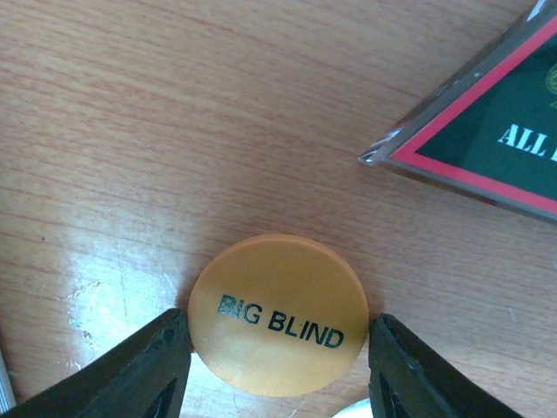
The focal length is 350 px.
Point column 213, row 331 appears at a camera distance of 3.6 inches.
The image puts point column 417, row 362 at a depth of 2.5 inches.
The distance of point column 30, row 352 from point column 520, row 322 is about 5.6 inches.
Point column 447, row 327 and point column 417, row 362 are 1.5 inches apart.
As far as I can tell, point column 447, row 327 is 3.8 inches from the camera.
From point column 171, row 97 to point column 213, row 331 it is 2.4 inches.
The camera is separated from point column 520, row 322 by 3.8 inches.
